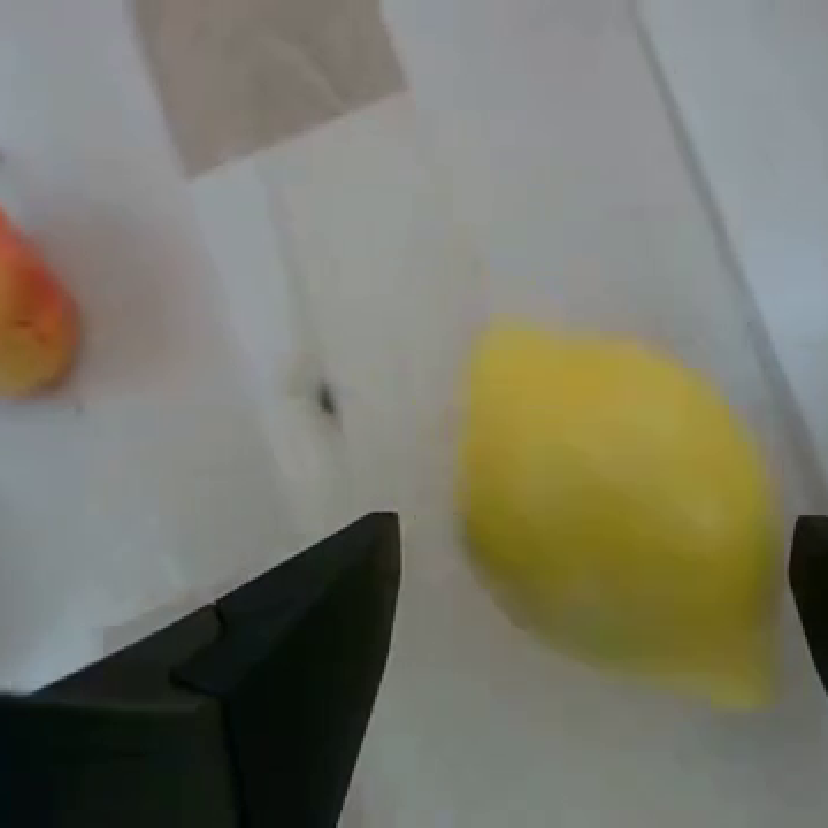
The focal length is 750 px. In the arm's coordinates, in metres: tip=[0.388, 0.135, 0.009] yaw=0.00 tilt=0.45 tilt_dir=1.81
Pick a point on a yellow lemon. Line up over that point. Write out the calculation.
Yellow lemon: at (619, 511)
Where the gripper would land: (600, 542)
Gap right in the picture ≈ 0.003 m
Gap up in the picture ≈ 0.004 m
Picture right, in the arm's axes = (cos(yaw), sin(yaw)) = (cos(0.00), sin(0.00)) = (1.000, 0.000)
Picture up, in the arm's axes = (-sin(yaw), cos(yaw)) = (0.000, 1.000)
Move = gap right × picture right + gap up × picture up = 0.003 × (1.000, 0.000) + 0.004 × (0.000, 1.000) = (0.003, 0.004) m
Goal = tip + move = (0.388, 0.135) + (0.003, 0.004) = (0.391, 0.139) m
Length of the move = √(0.003² + 0.004²) = 0.005 m
Lined up before moving (within 0.02 m)? 0.005 < 0.02, so yes
